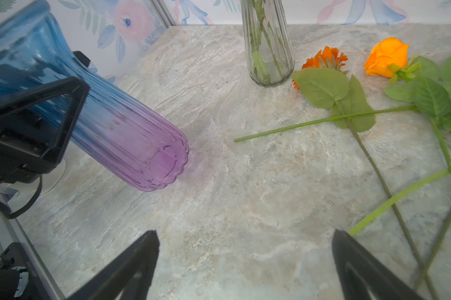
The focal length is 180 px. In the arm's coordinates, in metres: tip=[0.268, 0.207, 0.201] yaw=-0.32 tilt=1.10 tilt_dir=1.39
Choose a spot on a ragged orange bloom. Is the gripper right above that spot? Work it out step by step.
Ragged orange bloom: pixel (327, 58)
Spot straight below the gripper: (286, 262)
Offset right in the picture ≈ 0.111 m
Offset up in the picture ≈ 0.284 m
Picture right, in the arm's axes = (cos(yaw), sin(yaw)) = (cos(-0.32), sin(-0.32)) = (0.949, -0.315)
Picture up, in the arm's axes = (-sin(yaw), cos(yaw)) = (0.315, 0.949)
Move = offset right × picture right + offset up × picture up = 0.111 × (0.949, -0.315) + 0.284 × (0.315, 0.949) = (0.195, 0.235) m
New position = tip + move = (0.268, 0.207) + (0.195, 0.235) = (0.463, 0.442) m
Distance to move = √(0.195² + 0.235²) = 0.305 m
Lined up (within 0.02 m)? 0.305 ≥ 0.02, so no
